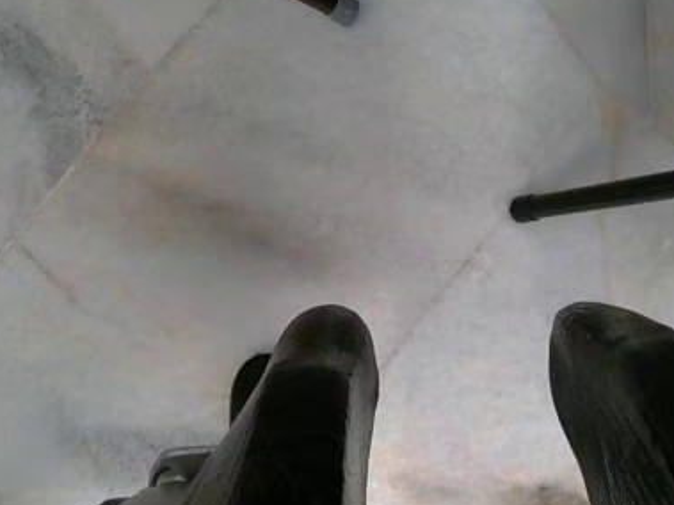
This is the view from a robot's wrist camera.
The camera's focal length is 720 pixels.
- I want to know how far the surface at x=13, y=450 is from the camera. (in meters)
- roughly 0.624 m
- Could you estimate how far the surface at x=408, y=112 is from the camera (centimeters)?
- roughly 65.4 cm
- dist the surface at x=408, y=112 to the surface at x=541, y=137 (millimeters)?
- roughly 126 mm
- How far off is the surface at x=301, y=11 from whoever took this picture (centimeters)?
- roughly 66.2 cm
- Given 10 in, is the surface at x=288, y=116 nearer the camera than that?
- no
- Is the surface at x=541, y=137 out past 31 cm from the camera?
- yes
